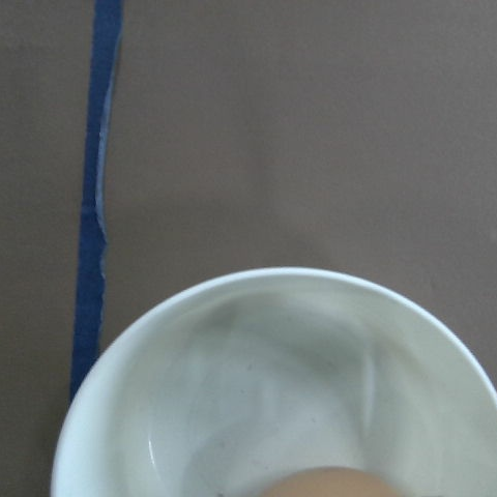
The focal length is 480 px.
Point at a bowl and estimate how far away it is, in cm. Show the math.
Pixel: (264, 375)
Edge pixels: (286, 268), (286, 474)
Size in the image = 474 - 268 = 206 px
Actual size ≈ 7.3 cm
Depth = focal length * actual size / size in the image = 480 * 7.3 / 206 = 17.0 cm
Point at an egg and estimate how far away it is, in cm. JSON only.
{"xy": [322, 481], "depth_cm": 16.5}
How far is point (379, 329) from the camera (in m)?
0.162
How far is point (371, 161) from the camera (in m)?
0.170
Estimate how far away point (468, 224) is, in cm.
17.1
